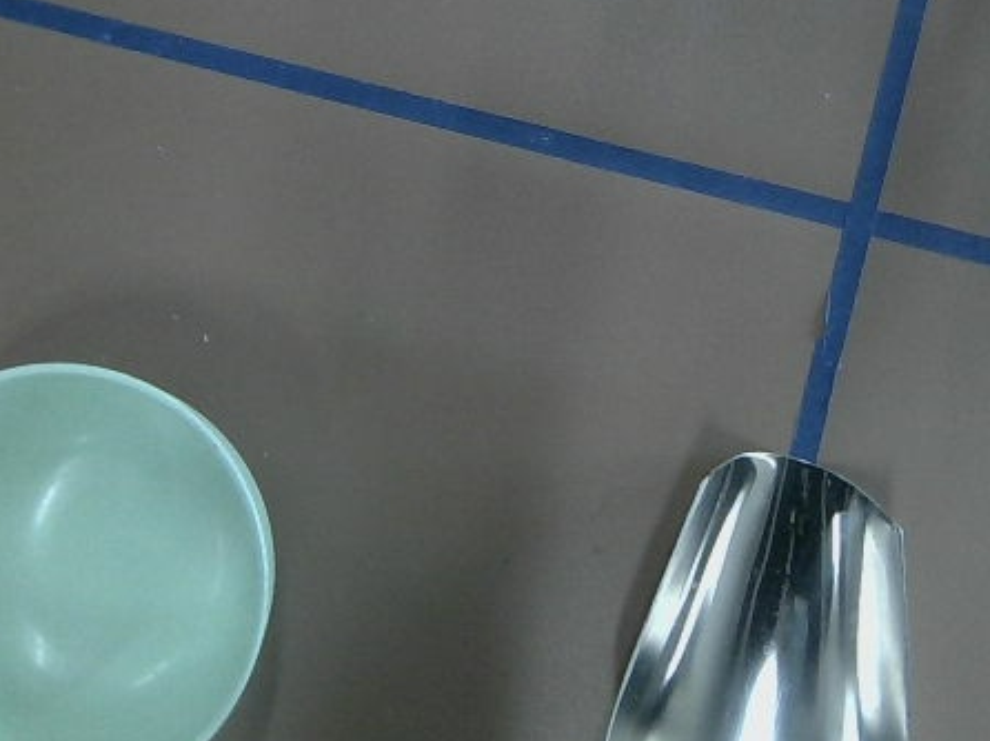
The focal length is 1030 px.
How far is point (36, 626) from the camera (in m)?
0.37
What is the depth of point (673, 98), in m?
0.38
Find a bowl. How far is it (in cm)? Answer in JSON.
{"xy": [65, 557], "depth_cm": 36.9}
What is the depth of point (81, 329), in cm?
37.8
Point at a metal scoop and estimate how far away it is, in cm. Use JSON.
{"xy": [766, 677], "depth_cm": 33.6}
